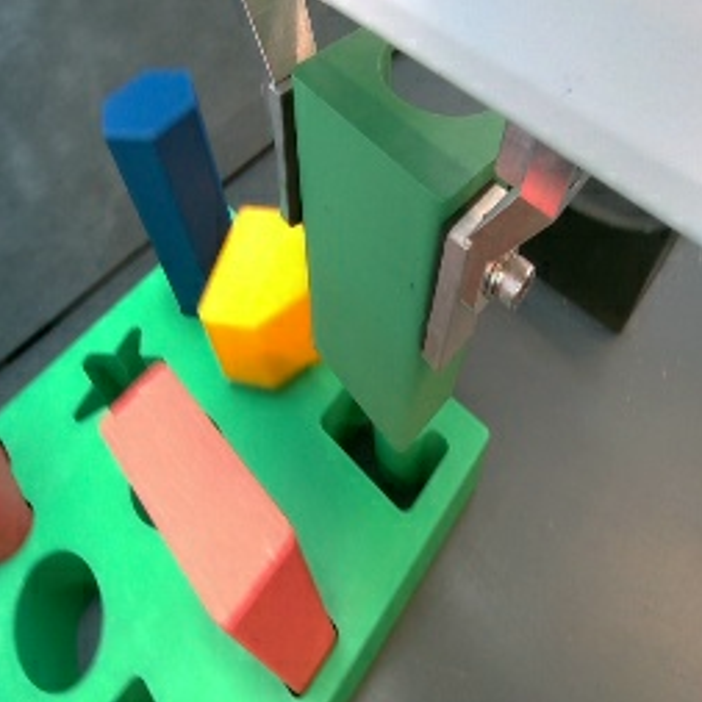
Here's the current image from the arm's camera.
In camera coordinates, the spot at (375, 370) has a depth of 0.168 meters.
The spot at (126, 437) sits 0.124 meters from the camera.
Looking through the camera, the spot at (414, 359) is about 0.147 meters away.
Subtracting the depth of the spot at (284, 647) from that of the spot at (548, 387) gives 0.158 meters.
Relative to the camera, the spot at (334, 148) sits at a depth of 0.125 meters.
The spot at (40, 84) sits 0.346 meters from the camera.
